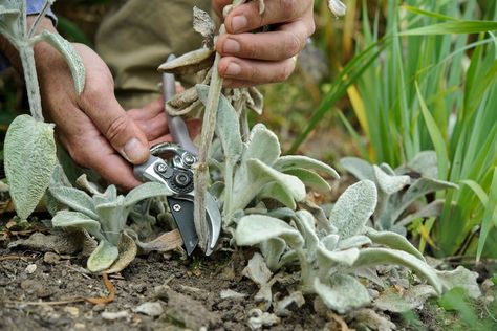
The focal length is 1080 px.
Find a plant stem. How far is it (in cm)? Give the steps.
Position in the image: (206, 149)
Edges: (199, 243), (222, 25)
Span in pixels = √((222 - 199)² + (243 - 25)²) = 219 px
Real span ≈ 19.2 cm
Distance = focal length · real span / span in pixels = 1080 · 19.2 / 219 = 94.7 cm
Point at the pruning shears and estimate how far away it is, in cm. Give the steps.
Position in the image: (180, 177)
Edges: (168, 58), (206, 255)
Span in pixels = √((206 - 168)² + (255 - 58)²) = 201 px
Real span ≈ 19.1 cm
Distance = focal length · real span / span in pixels = 1080 · 19.1 / 201 = 102.6 cm
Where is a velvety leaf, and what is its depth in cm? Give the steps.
Position in the image: (28, 161)
Edges: (24, 219), (30, 116)
Span in pixels = √((30 - 24)² + (219 - 116)²) = 103 px
Real span ≈ 9.2 cm
Distance = focal length · real span / span in pixels = 1080 · 9.2 / 103 = 96.5 cm
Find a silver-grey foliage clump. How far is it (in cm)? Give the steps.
Position in the image: (102, 216)
Edges: (55, 226), (171, 194)
Span in pixels = √((171 - 55)² + (226 - 194)²) = 120 px
Real span ≈ 11.0 cm
Distance = focal length · real span / span in pixels = 1080 · 11.0 / 120 = 99.0 cm
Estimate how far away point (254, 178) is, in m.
0.960
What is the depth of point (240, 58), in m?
1.003
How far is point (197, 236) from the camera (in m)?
1.003
